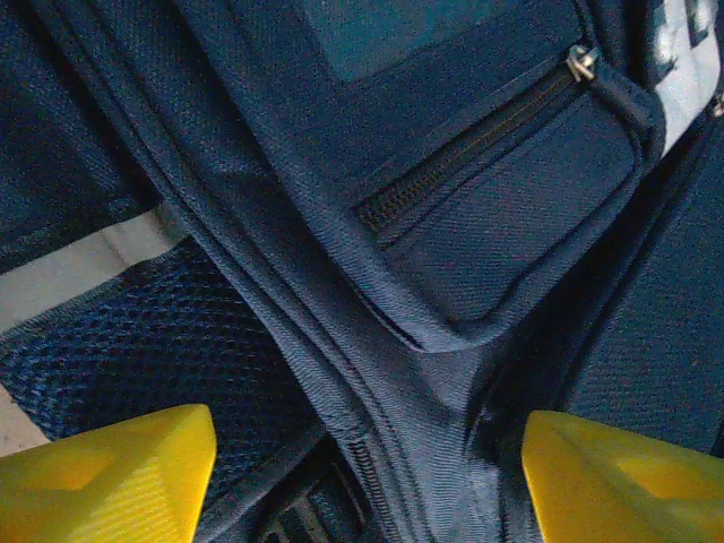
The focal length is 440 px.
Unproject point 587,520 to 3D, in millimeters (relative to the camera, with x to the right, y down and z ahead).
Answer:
(35, 39, 68)

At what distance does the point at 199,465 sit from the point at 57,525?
0.116 ft

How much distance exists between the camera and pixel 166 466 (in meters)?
0.074

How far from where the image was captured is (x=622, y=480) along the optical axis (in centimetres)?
6.3

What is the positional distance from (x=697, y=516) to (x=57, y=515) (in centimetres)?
8.1

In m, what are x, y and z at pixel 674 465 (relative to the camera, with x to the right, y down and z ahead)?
(0.049, 0.031, 0.068)

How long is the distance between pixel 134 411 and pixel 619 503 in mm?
100

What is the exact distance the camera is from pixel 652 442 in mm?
74

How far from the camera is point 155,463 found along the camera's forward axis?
0.070 meters

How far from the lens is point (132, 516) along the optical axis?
0.064 m

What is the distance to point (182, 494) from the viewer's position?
8.0 centimetres

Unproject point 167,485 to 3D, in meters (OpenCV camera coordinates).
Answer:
(-0.033, 0.037, 0.074)

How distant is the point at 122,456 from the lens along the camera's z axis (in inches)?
2.71

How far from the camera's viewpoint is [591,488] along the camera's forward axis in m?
0.067

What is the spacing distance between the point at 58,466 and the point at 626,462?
3.52 inches

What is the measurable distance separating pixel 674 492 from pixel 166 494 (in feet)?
0.272

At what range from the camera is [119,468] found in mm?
65
